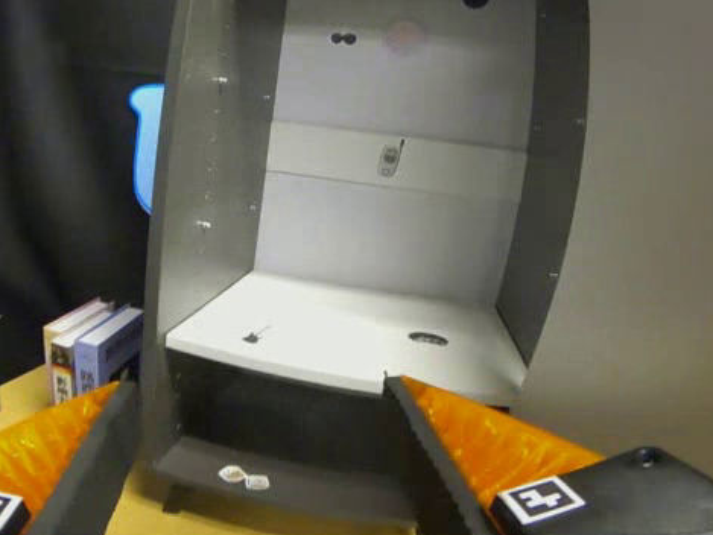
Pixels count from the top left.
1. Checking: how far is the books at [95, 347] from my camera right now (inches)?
Its depth is about 20.6 in.
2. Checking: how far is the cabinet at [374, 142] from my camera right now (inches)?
Its depth is about 24.0 in.
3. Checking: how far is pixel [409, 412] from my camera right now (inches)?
Its depth is about 5.4 in.
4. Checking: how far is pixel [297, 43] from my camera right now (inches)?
Its depth is about 23.0 in.
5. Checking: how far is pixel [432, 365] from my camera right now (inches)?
Its depth is about 17.8 in.
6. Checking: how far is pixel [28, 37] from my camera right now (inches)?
Its depth is about 27.4 in.
